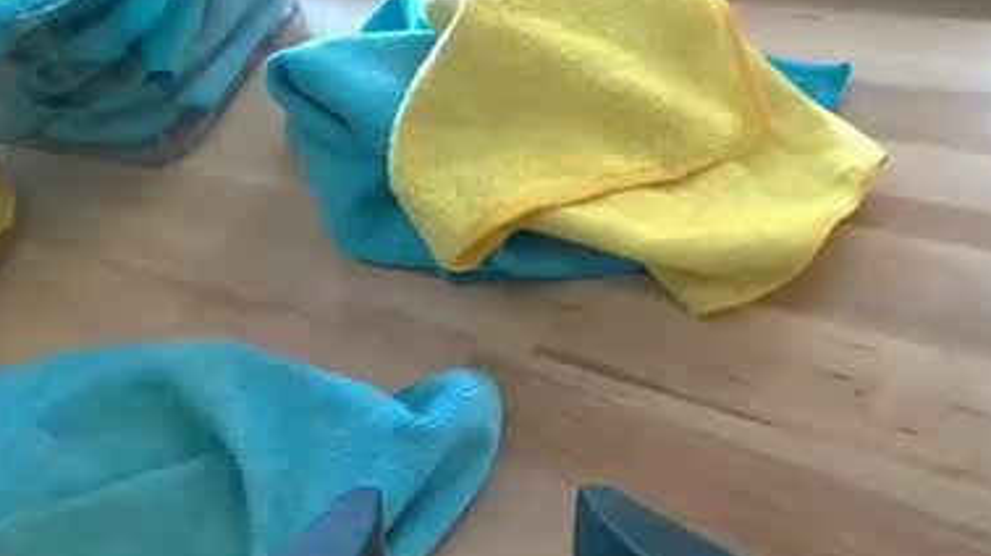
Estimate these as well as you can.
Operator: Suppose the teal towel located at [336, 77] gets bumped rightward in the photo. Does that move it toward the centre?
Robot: yes
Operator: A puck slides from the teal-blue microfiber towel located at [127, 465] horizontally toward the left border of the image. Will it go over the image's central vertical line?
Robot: no
